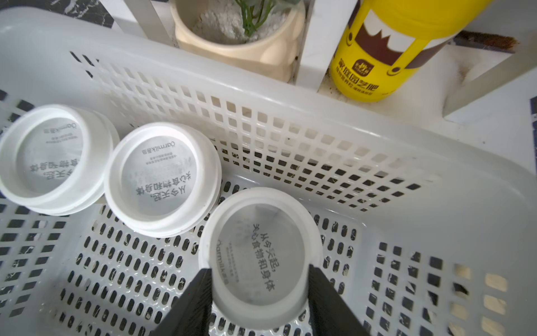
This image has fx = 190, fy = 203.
1. Measuring each object's horizontal distance from the right edge of the image, which is farther, the yogurt cup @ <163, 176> or the yellow bottle @ <396, 33>? Format: JSON
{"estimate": "the yogurt cup"}
2. If the robot pushed the yogurt cup sideways toward the yellow bottle @ <396, 33>, would it push to the right or left, as seen by the camera? Format: JSON
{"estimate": "right"}
